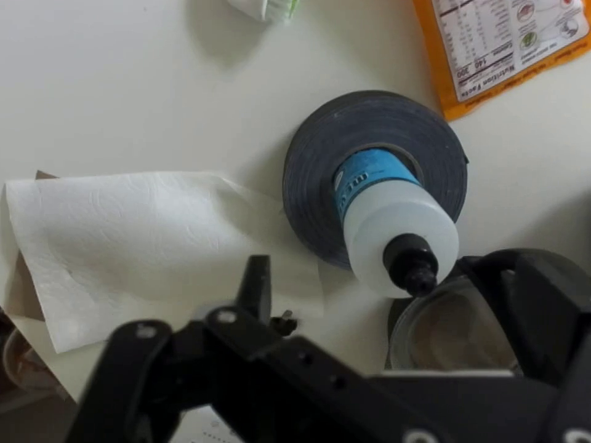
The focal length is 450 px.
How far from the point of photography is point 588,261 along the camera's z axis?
44.9 centimetres

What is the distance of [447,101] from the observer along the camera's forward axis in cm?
38.1

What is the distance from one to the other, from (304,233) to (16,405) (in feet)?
4.561

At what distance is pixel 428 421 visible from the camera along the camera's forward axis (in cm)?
7.3

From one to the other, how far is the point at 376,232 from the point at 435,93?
0.198m

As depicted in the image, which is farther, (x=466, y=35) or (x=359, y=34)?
(x=359, y=34)

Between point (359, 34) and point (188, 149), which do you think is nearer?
point (359, 34)

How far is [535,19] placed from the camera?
0.351 meters

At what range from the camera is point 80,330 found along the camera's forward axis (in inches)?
18.24

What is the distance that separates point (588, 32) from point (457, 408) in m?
0.397

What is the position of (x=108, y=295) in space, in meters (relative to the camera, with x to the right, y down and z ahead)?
(-0.187, 0.074, 0.456)

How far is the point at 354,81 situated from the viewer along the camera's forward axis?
0.383m

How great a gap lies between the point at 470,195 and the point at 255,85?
22.2 cm

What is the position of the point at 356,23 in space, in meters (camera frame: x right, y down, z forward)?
(0.050, -0.161, 0.366)

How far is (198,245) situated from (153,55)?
16.7cm

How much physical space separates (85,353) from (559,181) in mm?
510

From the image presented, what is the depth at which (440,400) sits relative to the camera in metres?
0.088

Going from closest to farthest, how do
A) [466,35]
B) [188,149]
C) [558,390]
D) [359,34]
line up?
1. [558,390]
2. [466,35]
3. [359,34]
4. [188,149]

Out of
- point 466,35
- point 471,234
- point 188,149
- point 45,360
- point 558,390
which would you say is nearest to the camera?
point 558,390

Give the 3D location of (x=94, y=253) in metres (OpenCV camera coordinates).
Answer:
(-0.190, 0.030, 0.431)

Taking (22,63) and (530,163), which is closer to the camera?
(22,63)

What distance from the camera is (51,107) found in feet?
1.295

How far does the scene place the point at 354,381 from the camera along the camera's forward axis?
8.5 cm
